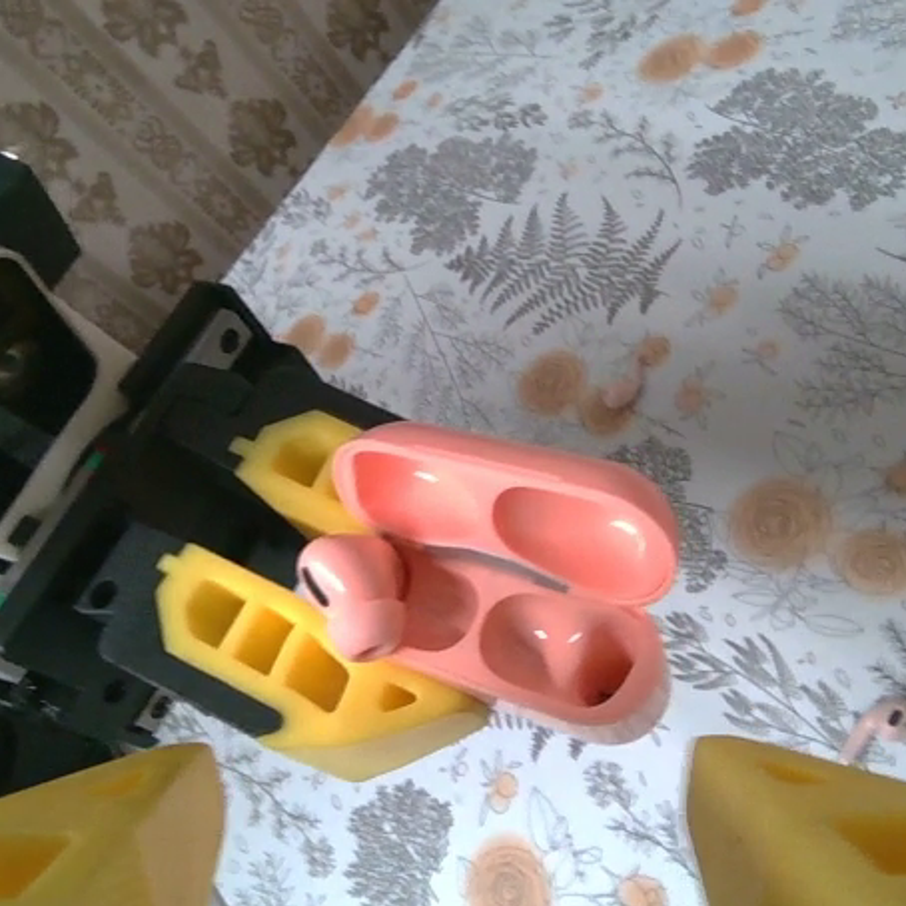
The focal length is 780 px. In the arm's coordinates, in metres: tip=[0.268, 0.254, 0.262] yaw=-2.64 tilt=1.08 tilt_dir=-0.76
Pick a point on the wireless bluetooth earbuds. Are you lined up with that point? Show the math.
Wireless bluetooth earbuds: pixel (352, 593)
Going straight down, the gripper lands at: (795, 891)
Error right in the image ≈ -0.023 m
Error up in the image ≈ 0.032 m
Image right, in the arm's axes = (cos(yaw), sin(yaw)) = (cos(-2.64), sin(-2.64)) = (-0.877, -0.481)
Image up, in the arm's axes = (-sin(yaw), cos(yaw)) = (0.481, -0.877)
Move = error right × image right + error up × image up = -0.023 × (-0.877, -0.481) + 0.032 × (0.481, -0.877) = (0.036, -0.017) m
New position = tip + move = (0.268, 0.254) + (0.036, -0.017) = (0.304, 0.237) m
Distance to move = √(0.036² + (-0.017)²) = 0.040 m
Lined up (within 0.02 m)? 0.040 ≥ 0.02, so no
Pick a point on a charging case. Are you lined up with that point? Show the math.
Charging case: pixel (599, 689)
Going straight down, the gripper lands at: (795, 891)
Error right in the image ≈ 0.008 m, ignoring height (the point only appears left of the landing spot because of the viewpoint)
Error up in the image ≈ 0.017 m
Image right, in the arm's axes = (cos(yaw), sin(yaw)) = (cos(-2.64), sin(-2.64)) = (-0.877, -0.481)
Image up, in the arm's axes = (-sin(yaw), cos(yaw)) = (0.481, -0.877)
Move = error right × image right + error up × image up = 0.008 × (-0.877, -0.481) + 0.017 × (0.481, -0.877) = (0.001, -0.019) m
New position = tip + move = (0.268, 0.254) + (0.001, -0.019) = (0.269, 0.235) m
Distance to move = √(0.001² + (-0.019)²) = 0.019 m
Lined up (within 0.02 m)? 0.019 < 0.02, so yes
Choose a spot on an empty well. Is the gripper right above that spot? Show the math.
Empty well: pixel (549, 647)
Going straight down, the gripper lands at: (795, 891)
Error right in the image ≈ 0.002 m
Error up in the image ≈ 0.024 m
Image right, in the arm's axes = (cos(yaw), sin(yaw)) = (cos(-2.64), sin(-2.64)) = (-0.877, -0.481)
Image up, in the arm's axes = (-sin(yaw), cos(yaw)) = (0.481, -0.877)
Move = error right × image right + error up × image up = 0.002 × (-0.877, -0.481) + 0.024 × (0.481, -0.877) = (0.010, -0.022) m
New position = tip + move = (0.268, 0.254) + (0.010, -0.022) = (0.278, 0.232) m
Distance to move = √(0.010² + (-0.022)²) = 0.024 m
Lined up (within 0.02 m)? 0.024 ≥ 0.02, so no
